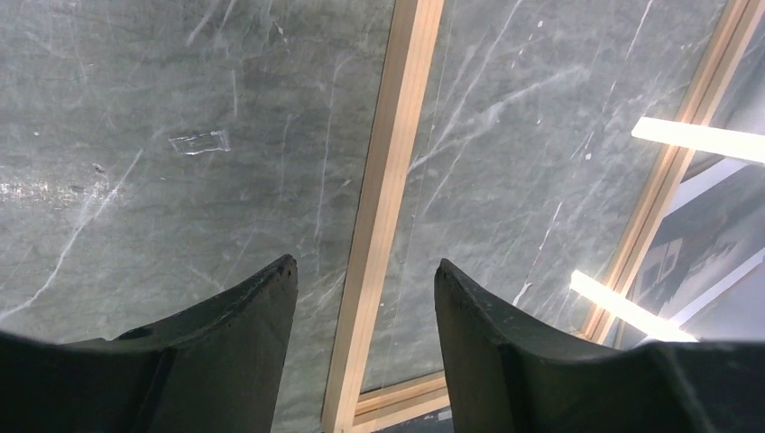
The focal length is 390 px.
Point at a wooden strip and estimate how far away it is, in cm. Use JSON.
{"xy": [341, 390], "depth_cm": 26.0}
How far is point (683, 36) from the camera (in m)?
0.32
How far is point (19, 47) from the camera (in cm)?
13.6
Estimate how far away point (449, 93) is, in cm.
23.0
